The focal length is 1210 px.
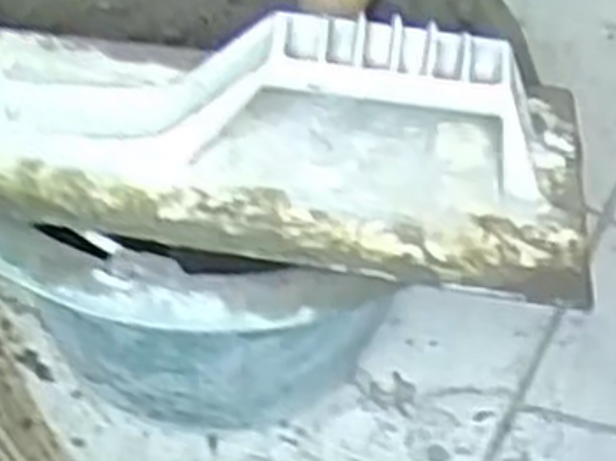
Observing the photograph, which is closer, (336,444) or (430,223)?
(430,223)

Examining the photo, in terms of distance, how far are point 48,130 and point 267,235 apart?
9.1cm

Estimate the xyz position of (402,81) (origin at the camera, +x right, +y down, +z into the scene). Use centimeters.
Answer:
(3.2, -5.0, 41.4)

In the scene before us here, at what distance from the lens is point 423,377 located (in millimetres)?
613

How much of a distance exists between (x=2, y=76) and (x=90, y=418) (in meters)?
0.182

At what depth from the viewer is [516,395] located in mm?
614

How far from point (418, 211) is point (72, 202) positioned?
12.4cm

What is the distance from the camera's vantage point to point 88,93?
0.461 metres

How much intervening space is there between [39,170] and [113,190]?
0.091ft

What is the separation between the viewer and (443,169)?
0.457 metres

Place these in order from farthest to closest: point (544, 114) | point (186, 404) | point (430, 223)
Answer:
1. point (186, 404)
2. point (544, 114)
3. point (430, 223)

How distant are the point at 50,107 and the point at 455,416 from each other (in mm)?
264

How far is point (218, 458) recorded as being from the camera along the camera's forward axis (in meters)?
0.568

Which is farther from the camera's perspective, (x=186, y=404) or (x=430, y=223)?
(x=186, y=404)

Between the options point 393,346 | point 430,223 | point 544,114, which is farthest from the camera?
point 393,346

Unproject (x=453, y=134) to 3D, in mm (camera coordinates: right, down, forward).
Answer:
(55, -36, 465)

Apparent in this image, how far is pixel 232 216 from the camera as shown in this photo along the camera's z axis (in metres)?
0.434

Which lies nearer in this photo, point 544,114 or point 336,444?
point 544,114

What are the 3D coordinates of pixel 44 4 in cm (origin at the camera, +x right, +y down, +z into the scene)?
(-12.2, -10.5, 56.7)

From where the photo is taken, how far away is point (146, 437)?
57.0 centimetres

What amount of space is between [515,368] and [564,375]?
0.085 feet

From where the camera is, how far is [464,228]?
43.9 centimetres

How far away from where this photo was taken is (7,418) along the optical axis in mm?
570
